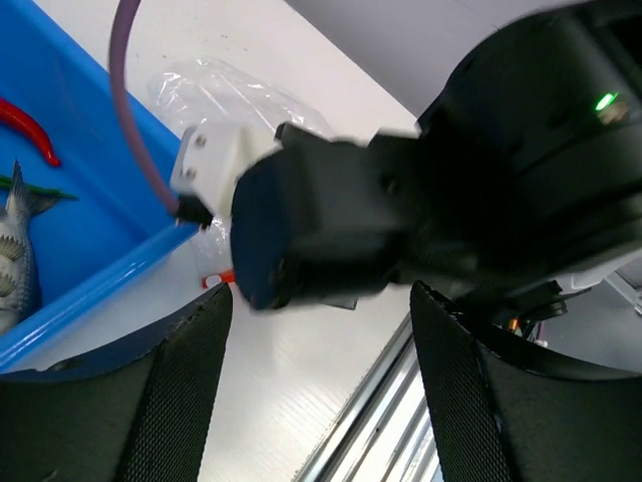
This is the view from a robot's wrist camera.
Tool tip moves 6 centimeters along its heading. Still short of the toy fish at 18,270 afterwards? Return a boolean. True
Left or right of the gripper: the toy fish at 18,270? Left.
